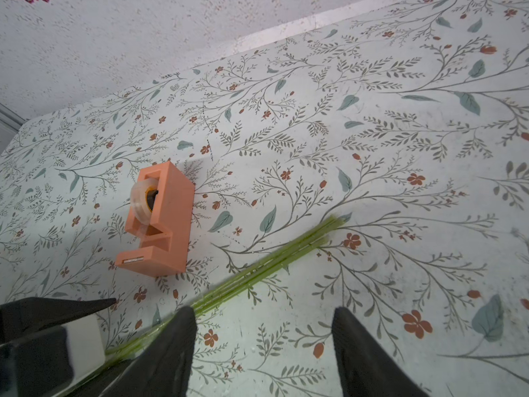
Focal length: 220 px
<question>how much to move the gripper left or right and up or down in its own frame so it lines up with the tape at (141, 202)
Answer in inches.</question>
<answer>5.2 left, 0.9 down</answer>
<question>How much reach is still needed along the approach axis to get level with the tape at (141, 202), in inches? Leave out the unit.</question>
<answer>5.6</answer>
